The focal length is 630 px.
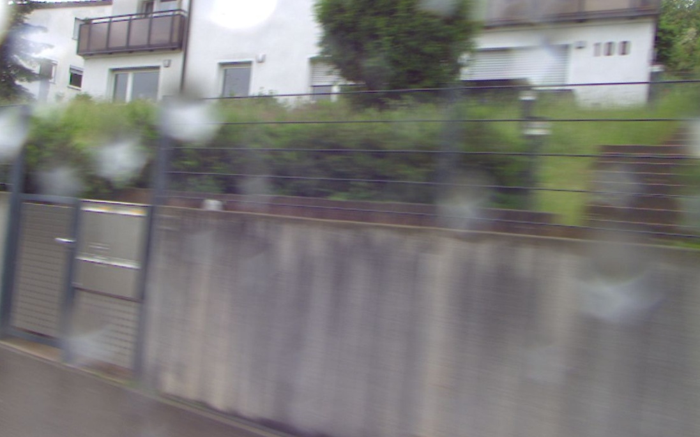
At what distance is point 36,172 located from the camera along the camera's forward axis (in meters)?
6.53

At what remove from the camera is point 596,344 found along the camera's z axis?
12.1ft

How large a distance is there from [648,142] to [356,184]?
5426 millimetres

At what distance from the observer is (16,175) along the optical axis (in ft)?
20.1

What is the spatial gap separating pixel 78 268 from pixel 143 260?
0.87m

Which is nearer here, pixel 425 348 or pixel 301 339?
pixel 425 348

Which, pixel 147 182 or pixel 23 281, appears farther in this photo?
pixel 147 182

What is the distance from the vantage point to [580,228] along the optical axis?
192 inches

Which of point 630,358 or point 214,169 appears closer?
point 630,358

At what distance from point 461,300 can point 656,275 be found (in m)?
1.07

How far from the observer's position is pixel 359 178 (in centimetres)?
604

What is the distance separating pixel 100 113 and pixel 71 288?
7.17 m

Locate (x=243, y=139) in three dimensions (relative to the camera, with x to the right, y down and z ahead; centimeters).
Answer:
(-118, -83, 685)

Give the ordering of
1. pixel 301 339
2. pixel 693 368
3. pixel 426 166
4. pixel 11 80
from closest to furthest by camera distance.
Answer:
pixel 693 368 < pixel 301 339 < pixel 426 166 < pixel 11 80

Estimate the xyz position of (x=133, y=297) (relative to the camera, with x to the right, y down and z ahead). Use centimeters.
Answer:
(-183, 65, 515)

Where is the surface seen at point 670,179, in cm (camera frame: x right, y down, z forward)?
(319, -36, 679)

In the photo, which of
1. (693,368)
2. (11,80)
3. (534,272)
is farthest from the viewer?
(11,80)

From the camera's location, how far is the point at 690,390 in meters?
3.48

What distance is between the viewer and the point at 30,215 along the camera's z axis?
6053 millimetres

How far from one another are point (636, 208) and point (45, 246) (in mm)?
5664

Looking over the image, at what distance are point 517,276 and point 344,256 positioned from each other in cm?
116

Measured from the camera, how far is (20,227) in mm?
6056

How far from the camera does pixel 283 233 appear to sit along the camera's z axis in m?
4.65
